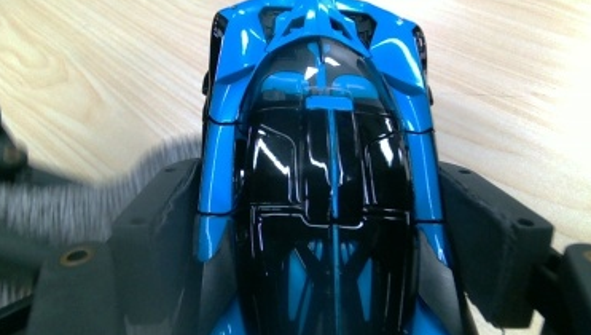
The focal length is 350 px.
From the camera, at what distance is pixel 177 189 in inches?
2.88

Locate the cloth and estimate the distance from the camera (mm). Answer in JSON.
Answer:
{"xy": [40, 201], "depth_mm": 117}

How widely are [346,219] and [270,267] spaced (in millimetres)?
19

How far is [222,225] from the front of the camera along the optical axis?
3.03 inches

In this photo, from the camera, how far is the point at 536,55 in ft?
0.75

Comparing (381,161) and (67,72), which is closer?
(381,161)

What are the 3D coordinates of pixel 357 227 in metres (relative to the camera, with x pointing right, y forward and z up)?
(0.013, 0.076, -0.013)

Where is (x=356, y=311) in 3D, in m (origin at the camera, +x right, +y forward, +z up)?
(0.013, 0.073, -0.030)

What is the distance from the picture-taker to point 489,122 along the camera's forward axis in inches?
8.08

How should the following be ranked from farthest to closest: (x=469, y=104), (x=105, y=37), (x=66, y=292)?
1. (x=105, y=37)
2. (x=469, y=104)
3. (x=66, y=292)

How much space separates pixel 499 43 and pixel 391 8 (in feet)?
0.26

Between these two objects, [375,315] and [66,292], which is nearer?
[66,292]

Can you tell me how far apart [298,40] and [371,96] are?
2.4cm

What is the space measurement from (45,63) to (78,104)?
68 mm

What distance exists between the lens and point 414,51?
89 millimetres

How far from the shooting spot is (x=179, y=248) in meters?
0.07

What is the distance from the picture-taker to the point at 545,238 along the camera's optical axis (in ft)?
0.22

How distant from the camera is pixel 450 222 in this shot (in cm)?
8.5
